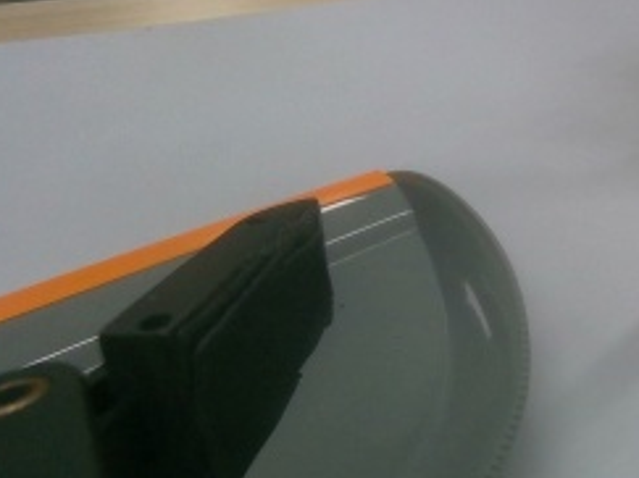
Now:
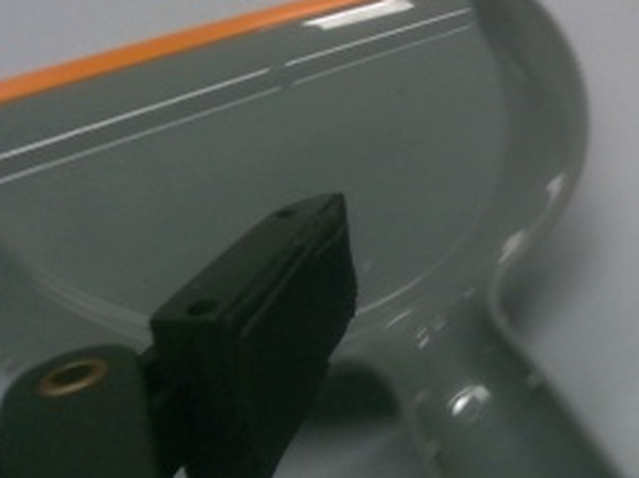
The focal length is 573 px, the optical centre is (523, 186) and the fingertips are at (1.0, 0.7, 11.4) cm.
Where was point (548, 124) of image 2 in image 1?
[490, 329]
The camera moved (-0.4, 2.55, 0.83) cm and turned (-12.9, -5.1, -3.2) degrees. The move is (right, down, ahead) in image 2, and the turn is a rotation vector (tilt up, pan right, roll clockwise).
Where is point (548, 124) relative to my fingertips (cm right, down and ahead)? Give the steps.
In image 1: (490, 329)
Lens distortion: small
With the camera's turn undone = (490, 329) rotated by (12.9, 5.1, 3.2) degrees = (537, 196)
Parallax in y = 196 - 124 = 72 px
Pixels from centre = 196 - 186 = 10 px
Depth = (focal length × move down - pixels from centre × move ahead) / parallax = (573 × 2.55 - 10 × 0.83) / 72 = (1461.15 - 8.3) / 72 = 1452.85 / 72 = 20.2 cm
Right of the camera = (x - centre x) × depth / focal length = (548 - 523) × 20.2 / 573 = 0.9 cm
Down from the camera = (y - centre y) × depth / focal length = (124 - 186) × 20.2 / 573 = -2.2 cm
From the fingertips = (right, down, depth) - fingertips = (0.9, -2.2, 20.2) - (1.0, 0.7, 11.4) = (-0.1, -2.9, 8.8) cm
Would the fingertips close on that exact spot? no
